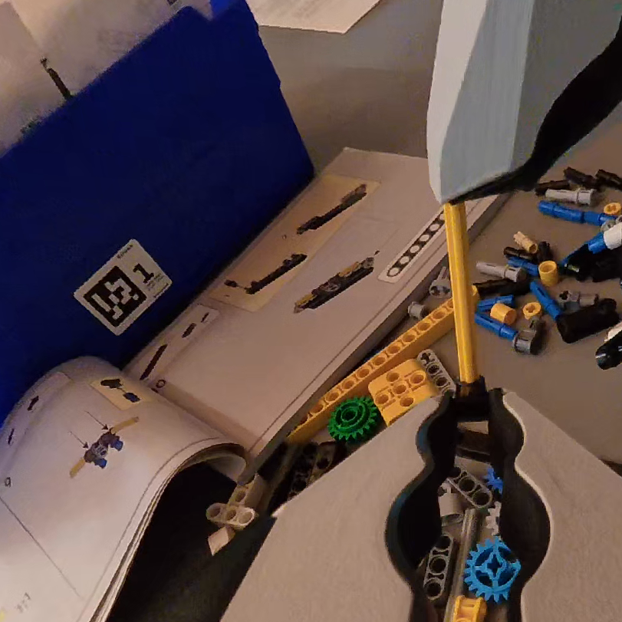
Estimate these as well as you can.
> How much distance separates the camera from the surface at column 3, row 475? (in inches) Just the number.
12.0
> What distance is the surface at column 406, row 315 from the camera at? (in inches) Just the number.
11.2
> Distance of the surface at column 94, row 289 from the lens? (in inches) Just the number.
13.4
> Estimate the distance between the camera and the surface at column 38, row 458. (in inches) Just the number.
11.5
